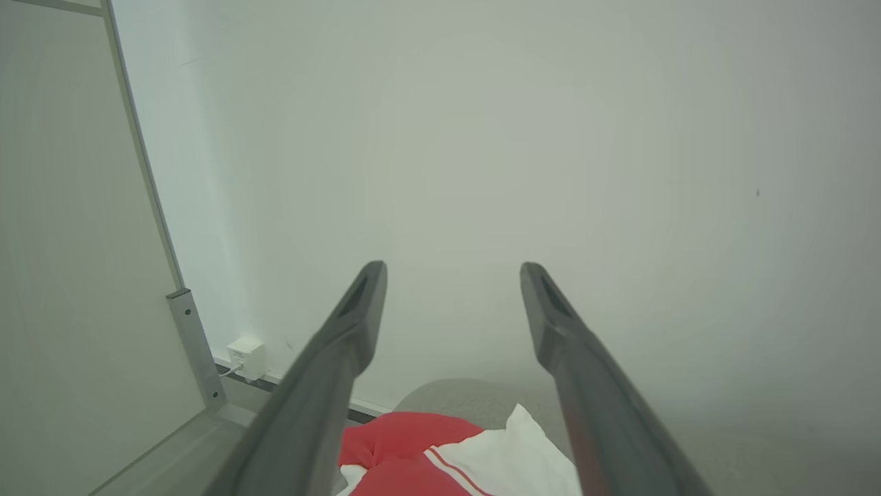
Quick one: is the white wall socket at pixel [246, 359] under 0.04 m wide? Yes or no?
No
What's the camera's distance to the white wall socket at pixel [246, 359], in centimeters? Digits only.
83.4
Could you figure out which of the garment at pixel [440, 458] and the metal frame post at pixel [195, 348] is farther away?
metal frame post
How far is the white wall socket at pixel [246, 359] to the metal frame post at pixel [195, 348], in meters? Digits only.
0.146
